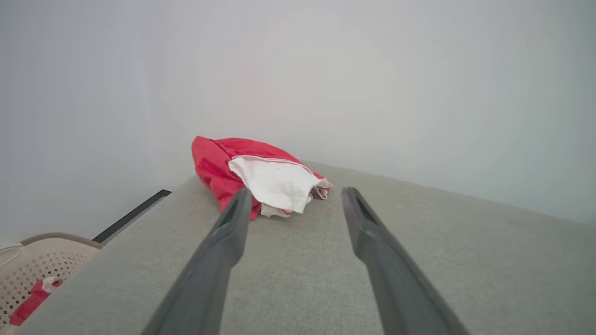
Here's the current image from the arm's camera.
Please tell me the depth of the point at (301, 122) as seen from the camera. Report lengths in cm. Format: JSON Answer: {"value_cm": 62.6}
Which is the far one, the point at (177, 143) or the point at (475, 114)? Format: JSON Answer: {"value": "point at (177, 143)"}
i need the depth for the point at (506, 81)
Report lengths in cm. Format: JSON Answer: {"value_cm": 48.8}
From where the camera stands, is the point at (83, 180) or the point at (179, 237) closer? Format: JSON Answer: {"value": "point at (179, 237)"}
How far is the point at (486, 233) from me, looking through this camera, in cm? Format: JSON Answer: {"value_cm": 32.0}
